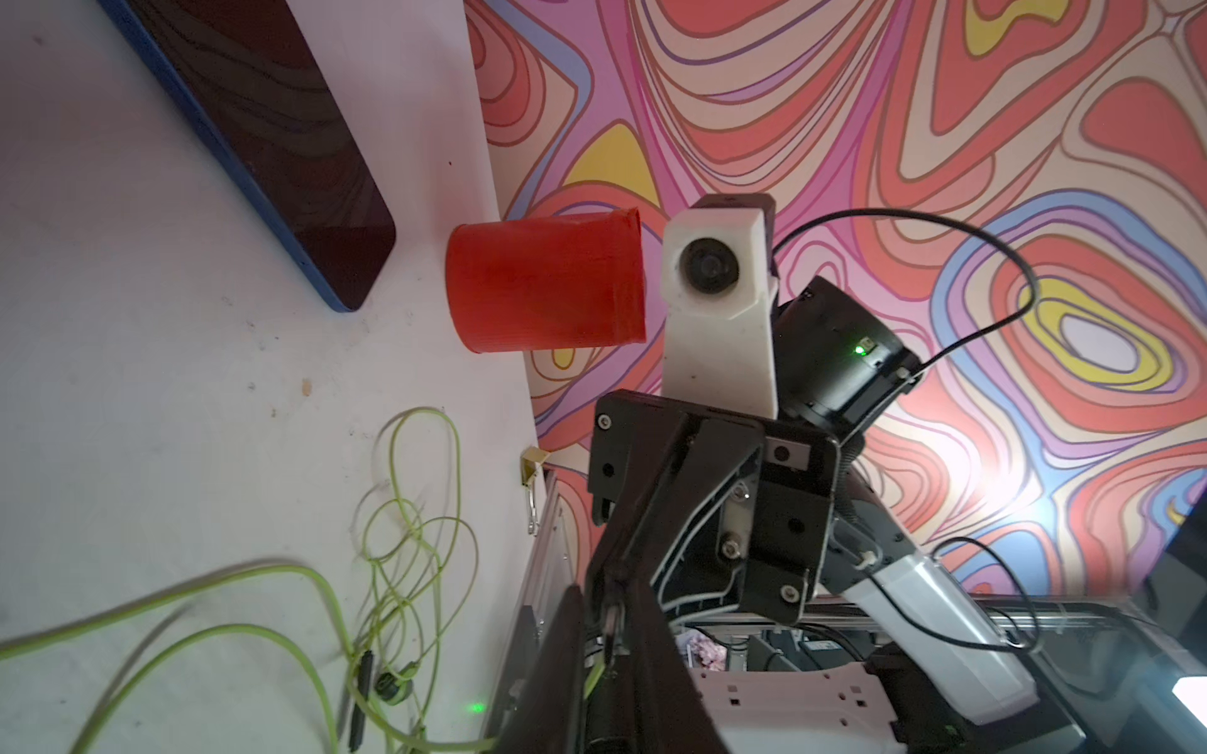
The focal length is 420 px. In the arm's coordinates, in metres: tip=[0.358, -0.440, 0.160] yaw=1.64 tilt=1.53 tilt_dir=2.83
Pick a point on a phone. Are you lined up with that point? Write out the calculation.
Phone: at (275, 131)
Where the gripper would land, going straight down: (46, 626)
Offset right in the picture ≈ -0.049 m, ignoring height (the point only appears right of the landing spot because of the viewpoint)
Offset up in the picture ≈ 0.160 m
Picture right, in the arm's axes = (cos(yaw), sin(yaw)) = (cos(1.64), sin(1.64)) = (-0.069, 0.998)
Picture up, in the arm's axes = (-sin(yaw), cos(yaw)) = (-0.998, -0.069)
Move = offset right × picture right + offset up × picture up = -0.049 × (-0.069, 0.998) + 0.160 × (-0.998, -0.069) = (-0.156, -0.060) m
New position = tip + move = (0.358, -0.440) + (-0.156, -0.060) = (0.202, -0.500) m
Length of the move = √((-0.156)² + (-0.060)²) = 0.167 m
Lined up (within 0.02 m)? 0.167 ≥ 0.02, so no
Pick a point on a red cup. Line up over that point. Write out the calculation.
Red cup: at (546, 281)
Where the gripper would land, going straight down: (46, 626)
Offset right in the picture ≈ 0.092 m
Offset up in the picture ≈ 0.237 m
Picture right, in the arm's axes = (cos(yaw), sin(yaw)) = (cos(1.64), sin(1.64)) = (-0.069, 0.998)
Picture up, in the arm's axes = (-sin(yaw), cos(yaw)) = (-0.998, -0.069)
Move = offset right × picture right + offset up × picture up = 0.092 × (-0.069, 0.998) + 0.237 × (-0.998, -0.069) = (-0.243, 0.075) m
New position = tip + move = (0.358, -0.440) + (-0.243, 0.075) = (0.115, -0.365) m
Length of the move = √((-0.243)² + 0.075²) = 0.254 m
Lined up already (within 0.02 m)? 0.254 ≥ 0.02, so no
